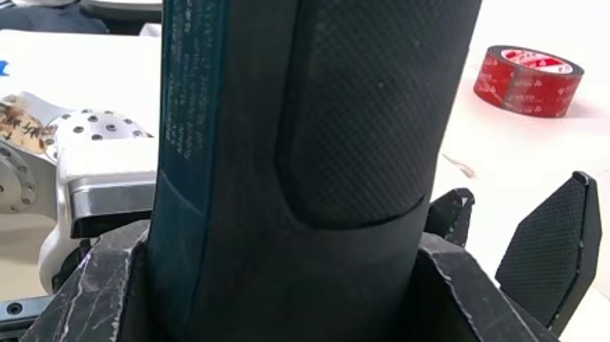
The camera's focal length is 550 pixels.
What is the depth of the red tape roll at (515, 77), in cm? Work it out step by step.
Physical size ≈ 10.3 cm
Endpoints: (482, 67), (573, 97)
Size in the image = √((573 - 482)² + (97 - 67)²) = 96 px
Depth = focal length × physical size / size in the image = 550 × 10.3 / 96 = 59.0 cm
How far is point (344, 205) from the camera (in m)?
0.062
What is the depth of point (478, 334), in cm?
6.2
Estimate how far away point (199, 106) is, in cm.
6.1
